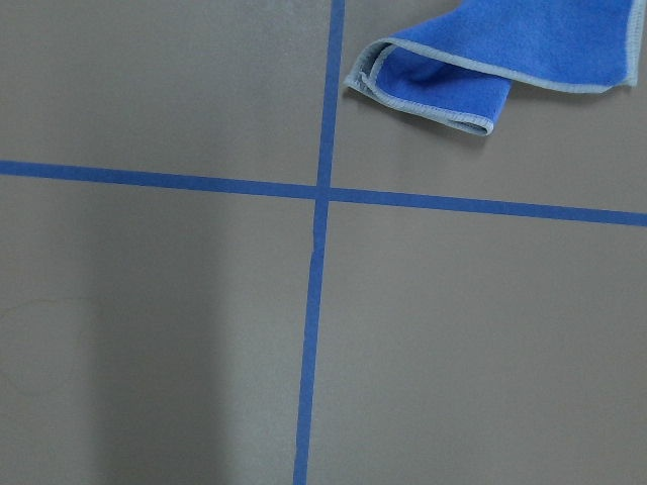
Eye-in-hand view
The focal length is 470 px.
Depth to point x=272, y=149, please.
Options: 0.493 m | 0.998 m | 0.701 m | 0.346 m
0.346 m
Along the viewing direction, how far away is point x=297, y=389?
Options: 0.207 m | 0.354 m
0.354 m
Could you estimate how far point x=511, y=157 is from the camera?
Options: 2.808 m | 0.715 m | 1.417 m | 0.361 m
0.361 m
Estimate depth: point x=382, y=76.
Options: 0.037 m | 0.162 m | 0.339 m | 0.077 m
0.339 m
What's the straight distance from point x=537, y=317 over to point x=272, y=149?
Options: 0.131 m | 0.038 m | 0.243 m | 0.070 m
0.243 m
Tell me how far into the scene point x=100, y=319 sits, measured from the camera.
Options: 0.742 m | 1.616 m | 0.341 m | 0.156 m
0.341 m
